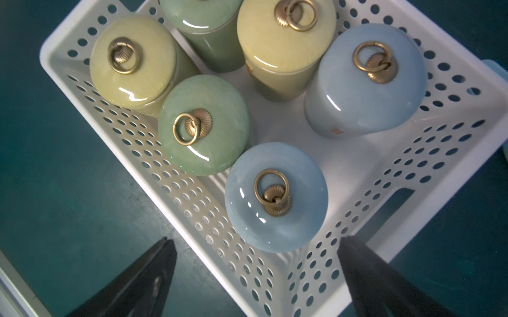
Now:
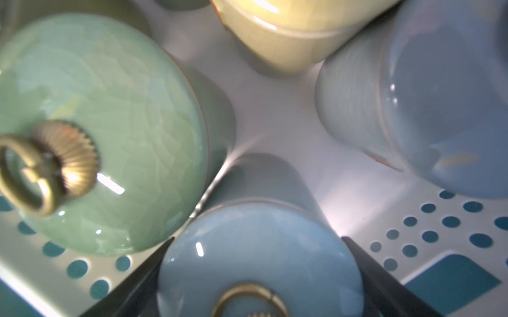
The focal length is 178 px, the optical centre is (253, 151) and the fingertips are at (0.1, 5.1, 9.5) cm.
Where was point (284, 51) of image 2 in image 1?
[283, 84]
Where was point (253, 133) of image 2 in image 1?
[269, 135]
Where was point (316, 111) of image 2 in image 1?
[305, 118]
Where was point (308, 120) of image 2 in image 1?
[302, 125]
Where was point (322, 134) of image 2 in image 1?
[312, 133]
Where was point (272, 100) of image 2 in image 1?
[279, 115]
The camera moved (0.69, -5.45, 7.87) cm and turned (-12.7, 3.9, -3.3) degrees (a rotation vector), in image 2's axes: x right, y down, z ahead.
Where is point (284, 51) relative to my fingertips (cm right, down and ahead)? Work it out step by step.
Match in image 1: (283, 84)
Lens distortion: small, but non-square pixels can throw off triangulation
Estimated depth ≈ 7.6 cm
Right of the camera ≈ 1.3 cm
Down from the camera ≈ -4.0 cm
Offset = (right, down, depth) - fingertips = (1.3, -4.0, 7.6) - (0.1, 5.1, 9.5) = (1.2, -9.1, -1.9) cm
Between the fingers? no
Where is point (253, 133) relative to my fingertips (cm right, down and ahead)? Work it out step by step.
Match in image 1: (269, 135)
Lens distortion: small
Corrected for the turn = (269, 135) rotated by (12.7, -3.9, 3.3) degrees = (259, 95)
Parallax in y = 95 - 133 = -38 px
Pixels from centre = 95 - 151 = -56 px
Depth = (focal length · move down - pixels from centre · move ahead) / parallax = (178 · (-5.45) - (-56) · 7.87) / (-38) = (-970.1 - (-440.72)) / (-38) = -529.38 / (-38) = 13.9 cm
Right of the camera = (x - centre x) · depth / focal length = (253 - 253) · 13.9 / 178 = 0.0 cm
Down from the camera = (y - centre y) · depth / focal length = (133 - 151) · 13.9 / 178 = -1.4 cm
Offset = (right, down, depth) - fingertips = (0.0, -1.4, 13.9) - (0.1, 5.1, 9.5) = (-0.1, -6.5, 4.4) cm
Between the fingers? no
